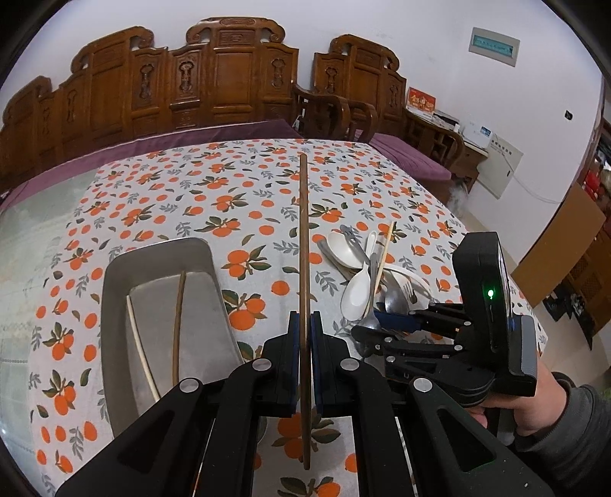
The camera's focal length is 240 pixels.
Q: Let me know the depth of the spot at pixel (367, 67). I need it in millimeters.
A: Approximately 1072mm
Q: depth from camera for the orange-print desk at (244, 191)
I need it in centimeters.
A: Approximately 39.9cm
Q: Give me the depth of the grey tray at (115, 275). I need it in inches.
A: Approximately 7.5in
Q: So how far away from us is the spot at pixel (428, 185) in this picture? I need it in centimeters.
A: Approximately 104.5cm
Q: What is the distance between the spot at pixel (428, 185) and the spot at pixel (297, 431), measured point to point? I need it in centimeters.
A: Approximately 121.1cm
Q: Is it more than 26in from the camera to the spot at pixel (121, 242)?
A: Nope
